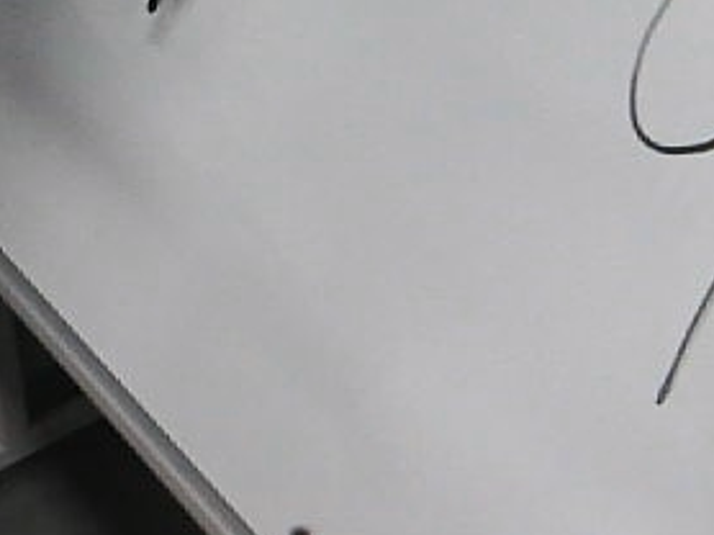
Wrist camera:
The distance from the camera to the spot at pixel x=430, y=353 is 0.48 meters.
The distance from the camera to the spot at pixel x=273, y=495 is 0.53 meters.
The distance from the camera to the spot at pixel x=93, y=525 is 1.41 meters.
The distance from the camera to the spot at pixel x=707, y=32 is 0.42 meters.
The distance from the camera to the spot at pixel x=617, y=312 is 0.44 meters.
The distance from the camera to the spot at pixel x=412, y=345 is 0.49 meters.
